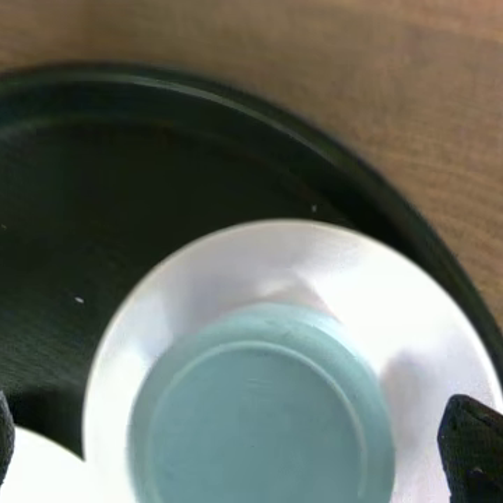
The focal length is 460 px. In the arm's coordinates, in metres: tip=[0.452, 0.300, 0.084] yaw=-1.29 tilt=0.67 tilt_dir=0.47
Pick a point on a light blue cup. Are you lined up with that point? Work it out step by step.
Light blue cup: pixel (210, 433)
Going straight down, the gripper lands at: (253, 386)
Error right in the picture ~ -0.010 m
Error up in the picture ~ -0.012 m
Picture right, in the arm's axes = (cos(yaw), sin(yaw)) = (cos(-1.29), sin(-1.29)) = (0.277, -0.961)
Picture up, in the arm's axes = (-sin(yaw), cos(yaw)) = (0.961, 0.277)
Move = error right * picture right + error up * picture up = -0.010 * (0.277, -0.961) + (-0.012) * (0.961, 0.277) = (-0.014, 0.006) m
Target = tip + move = (0.452, 0.300) + (-0.014, 0.006) = (0.438, 0.306) m
Distance to move = sqrt((-0.014)**2 + 0.006**2) = 0.015 m
Lined up (within 0.02 m)? 0.015 < 0.02, so yes
